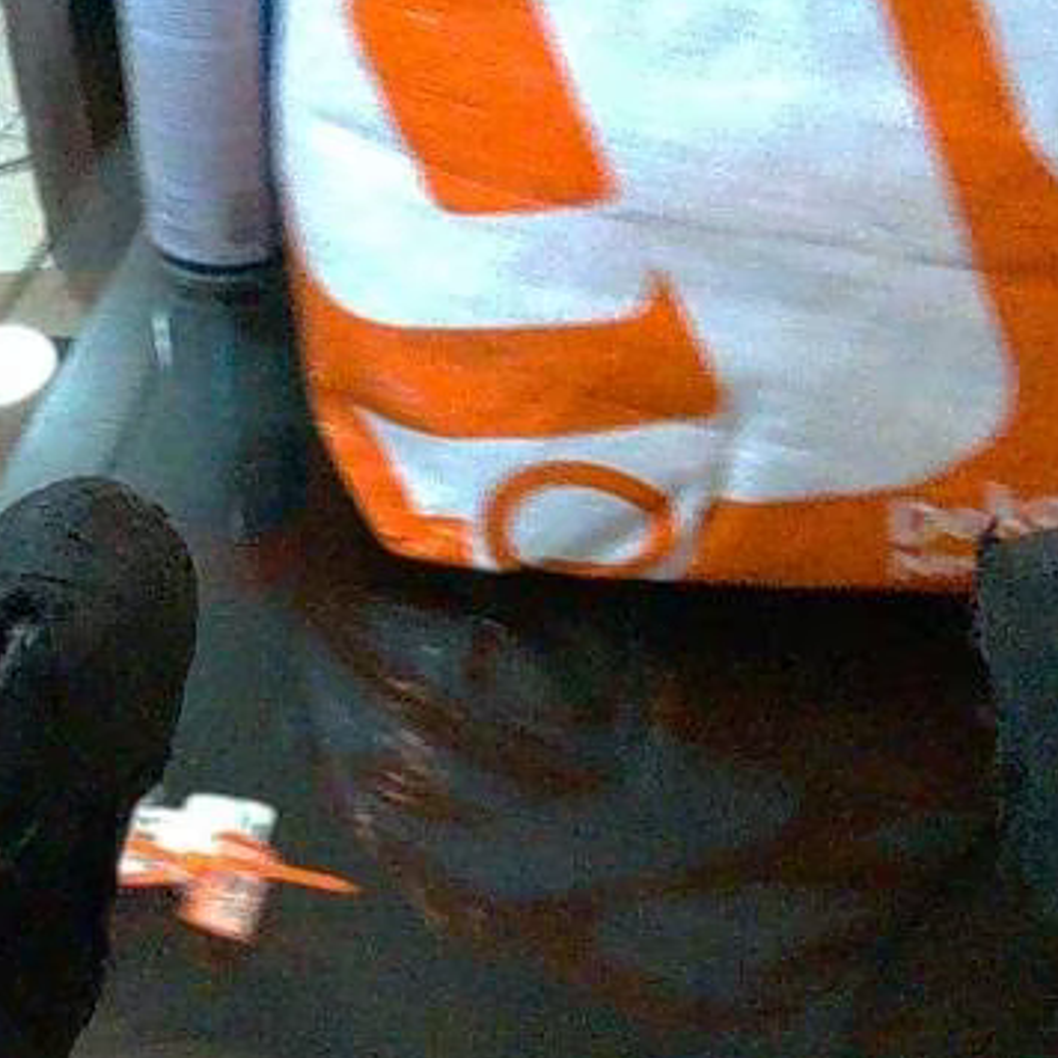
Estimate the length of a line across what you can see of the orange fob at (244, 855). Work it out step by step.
True span ≈ 3.5 cm
Opposite edges: (201, 933), (271, 808)
Apparent span = √((271 - 201)² + (933 - 808)²) = 143 px
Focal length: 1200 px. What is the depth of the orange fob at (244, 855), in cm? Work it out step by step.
Distance = focal length × true span / apparent span = 1200 × 3.5 / 143 = 29.4 cm
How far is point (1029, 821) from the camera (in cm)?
9.2
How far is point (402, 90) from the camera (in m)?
0.289
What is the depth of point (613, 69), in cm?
26.6
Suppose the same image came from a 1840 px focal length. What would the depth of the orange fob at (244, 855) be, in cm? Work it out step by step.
Distance = focal length × true span / apparent span = 1840 × 3.5 / 143 = 45.0 cm
